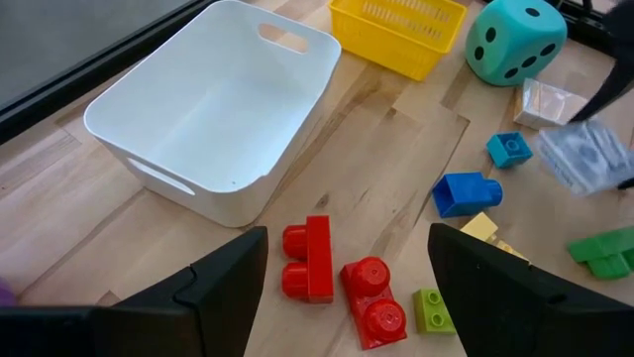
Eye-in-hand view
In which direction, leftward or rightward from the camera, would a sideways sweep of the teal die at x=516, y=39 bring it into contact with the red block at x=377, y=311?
Leftward.
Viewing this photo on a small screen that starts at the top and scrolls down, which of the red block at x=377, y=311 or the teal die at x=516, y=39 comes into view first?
The teal die.
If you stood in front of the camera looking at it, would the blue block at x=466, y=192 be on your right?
No.
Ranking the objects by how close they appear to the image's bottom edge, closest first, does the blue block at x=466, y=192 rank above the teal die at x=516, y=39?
Yes.
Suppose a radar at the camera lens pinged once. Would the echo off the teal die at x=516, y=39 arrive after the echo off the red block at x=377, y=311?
Yes.
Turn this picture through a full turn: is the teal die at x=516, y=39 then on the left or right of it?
Right.
